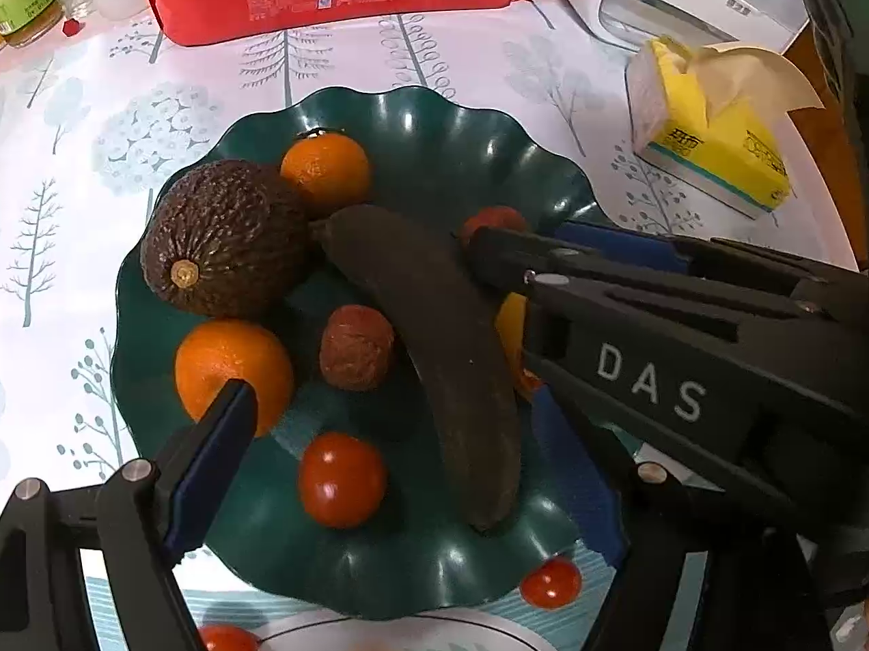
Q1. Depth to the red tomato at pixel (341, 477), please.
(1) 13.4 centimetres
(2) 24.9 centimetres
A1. 1

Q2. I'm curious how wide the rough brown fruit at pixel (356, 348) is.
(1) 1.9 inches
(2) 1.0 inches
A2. 2

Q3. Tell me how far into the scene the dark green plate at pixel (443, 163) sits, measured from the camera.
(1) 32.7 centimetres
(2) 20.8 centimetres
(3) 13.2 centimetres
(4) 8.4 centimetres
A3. 2

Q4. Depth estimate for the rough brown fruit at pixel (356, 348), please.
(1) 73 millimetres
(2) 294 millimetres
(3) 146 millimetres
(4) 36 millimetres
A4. 3

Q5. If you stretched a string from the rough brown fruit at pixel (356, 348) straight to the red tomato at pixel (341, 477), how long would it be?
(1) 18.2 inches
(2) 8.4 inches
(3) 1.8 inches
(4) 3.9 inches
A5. 3

